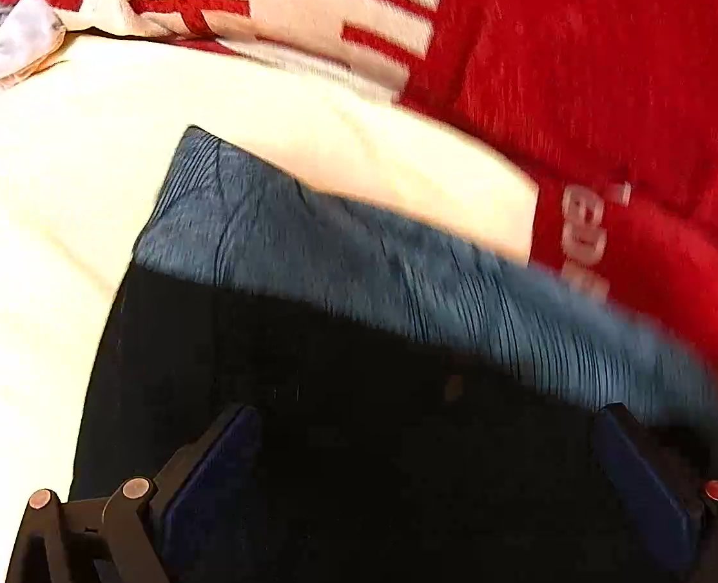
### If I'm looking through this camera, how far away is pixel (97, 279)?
17.8 centimetres

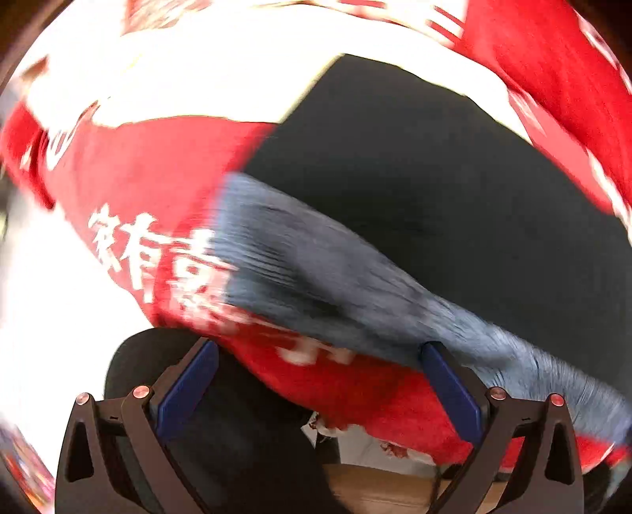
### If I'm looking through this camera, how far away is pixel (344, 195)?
12.5 centimetres

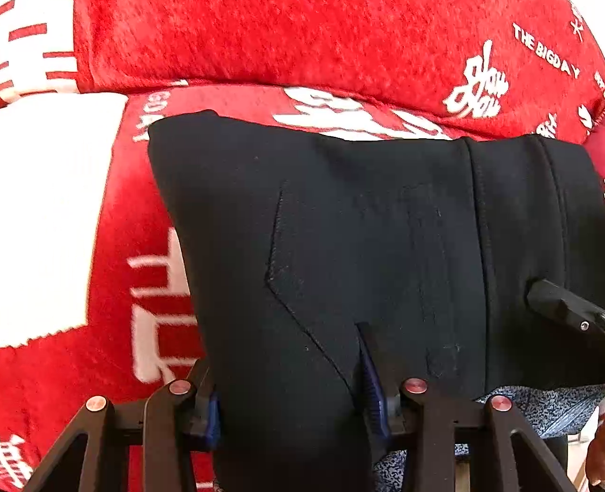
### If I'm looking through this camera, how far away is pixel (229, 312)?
9.2 centimetres

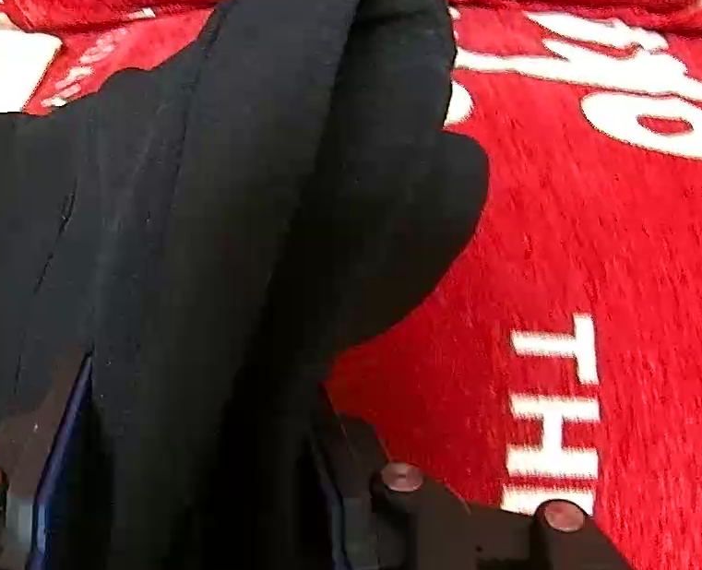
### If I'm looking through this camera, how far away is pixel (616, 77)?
36.4 centimetres

